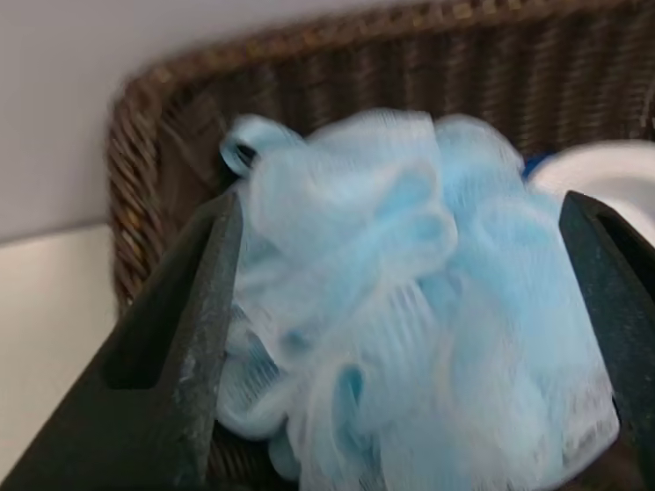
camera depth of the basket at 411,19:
215 mm.
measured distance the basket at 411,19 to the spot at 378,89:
31 mm.
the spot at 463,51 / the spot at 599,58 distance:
70 mm.
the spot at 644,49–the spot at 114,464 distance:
273 mm.
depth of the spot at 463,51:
225 mm.
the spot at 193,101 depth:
209 mm.
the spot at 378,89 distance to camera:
233 mm.
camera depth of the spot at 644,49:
248 mm.
